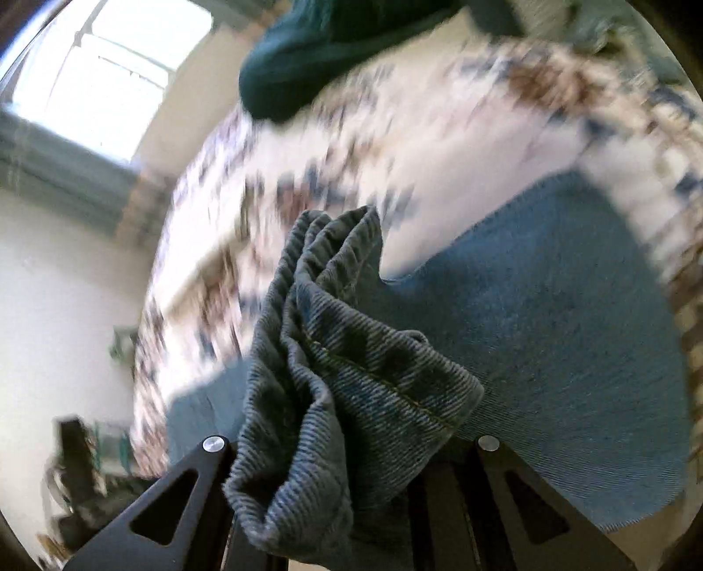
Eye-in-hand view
Say how far the spot at <353, 321> is from the spot at <280, 175>. Use centimetres.
Somewhere around 51.3 cm.
How far off is the spot at <437, 140> from whoever took this picture, in centimetres?
I'd estimate 26.8 cm.
Find the depth of the spot at <221, 245>. Use centimetres.
The depth is 54.9 cm.
How far does the spot at <353, 321> lie from the point of view of this shot, in centimetres?
7.3 cm from the camera.
Would the spot at <312, 417> be more than 10 cm from the camera in this shot?
Nope
